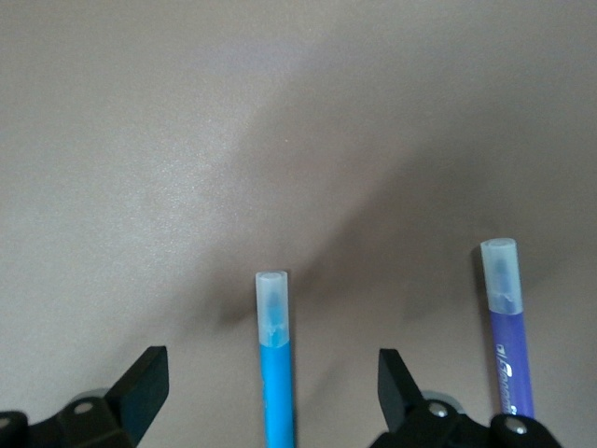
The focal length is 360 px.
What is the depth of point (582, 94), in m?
0.172
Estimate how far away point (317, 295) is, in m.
0.185
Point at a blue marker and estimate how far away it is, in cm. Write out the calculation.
Position in the image: (498, 252)
Endpoints: (493, 330), (523, 327)
Size in pixels = sqrt((523 - 493)^2 + (330 - 327)^2) = 30 px
Physical size ≈ 1.4 cm
Depth = focal length * physical size / size in pixels = 360 * 1.4 / 30 = 16.8 cm
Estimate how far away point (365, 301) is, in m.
0.186
